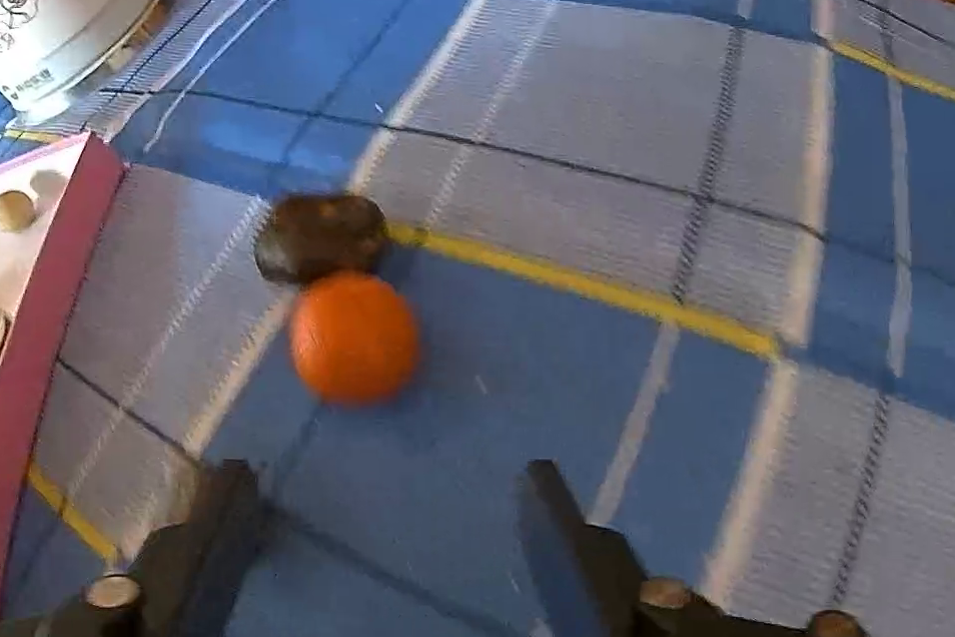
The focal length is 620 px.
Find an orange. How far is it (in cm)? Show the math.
Pixel: (351, 334)
Endpoints: (354, 271), (354, 404)
Apparent size = 404 - 271 = 133 px
Actual size ≈ 4.0 cm
Depth = focal length · actual size / apparent size = 620 · 4.0 / 133 = 18.6 cm
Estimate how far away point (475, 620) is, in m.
0.157
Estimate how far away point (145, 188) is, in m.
0.293
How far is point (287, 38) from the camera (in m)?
0.324
